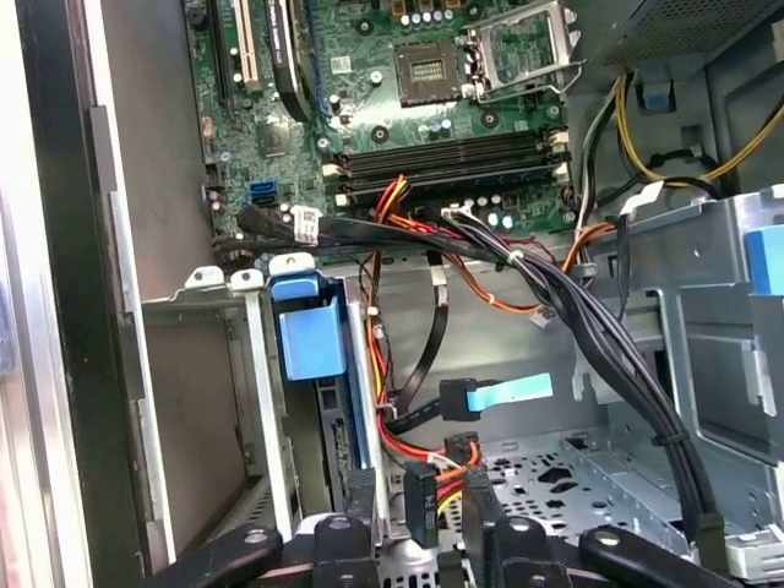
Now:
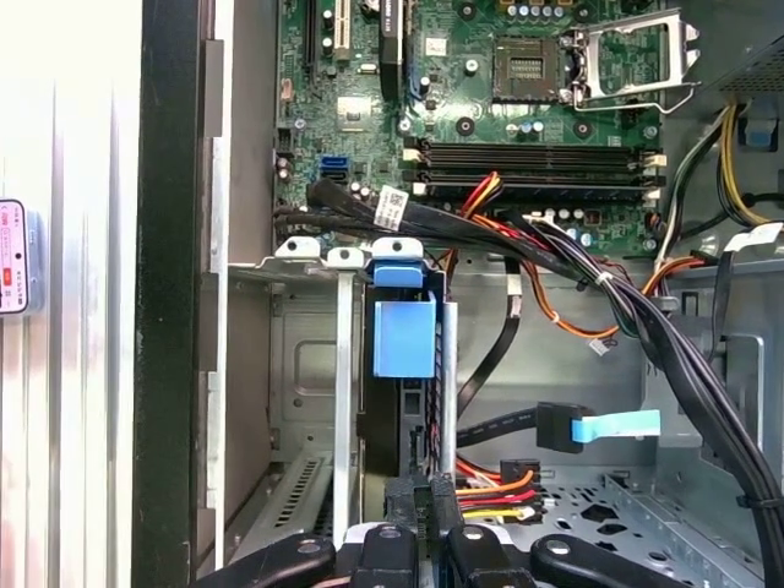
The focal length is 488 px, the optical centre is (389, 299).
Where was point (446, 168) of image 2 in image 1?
[366, 176]
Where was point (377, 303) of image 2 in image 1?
[281, 315]
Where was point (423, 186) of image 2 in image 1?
[344, 197]
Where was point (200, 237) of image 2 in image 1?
[111, 281]
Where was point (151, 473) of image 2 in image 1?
[98, 496]
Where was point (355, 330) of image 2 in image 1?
[270, 341]
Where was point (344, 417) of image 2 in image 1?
[270, 420]
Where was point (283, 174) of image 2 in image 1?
[216, 206]
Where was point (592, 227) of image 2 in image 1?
[512, 209]
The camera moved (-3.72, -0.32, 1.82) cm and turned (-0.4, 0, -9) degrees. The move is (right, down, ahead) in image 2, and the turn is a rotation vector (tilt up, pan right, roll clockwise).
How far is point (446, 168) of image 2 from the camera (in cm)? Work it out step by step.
Same point in image 1: (366, 176)
Lens distortion: small
Without the rotation = (366, 176) rotated by (0.4, 0, 9) degrees = (386, 170)
Disparity in x = 386 − 446 = -60 px
Pixels from centre = 386 − 389 = -3 px
Depth = (focal length × move right − pixels from centre × move ahead) ÷ disparity = (488 × (-3.72) − (-3) × 1.82) ÷ (-60) = (-1815.36 − (-5.46)) ÷ (-60) = -1809.9 ÷ (-60) = 30.2 cm
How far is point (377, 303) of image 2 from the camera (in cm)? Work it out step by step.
Same point in image 1: (281, 315)
Lens distortion: small
Without the rotation = (281, 315) rotated by (0.4, 0, 9) degrees = (280, 295)
Disparity in x = 280 − 377 = -97 px
Pixels from centre = 280 − 389 = -109 px
Depth = (focal length × move right − pixels from centre × move ahead) ÷ disparity = (488 × (-3.72) − (-109) × 1.82) ÷ (-97) = (-1815.36 − (-198.38)) ÷ (-97) = -1616.98 ÷ (-97) = 16.7 cm
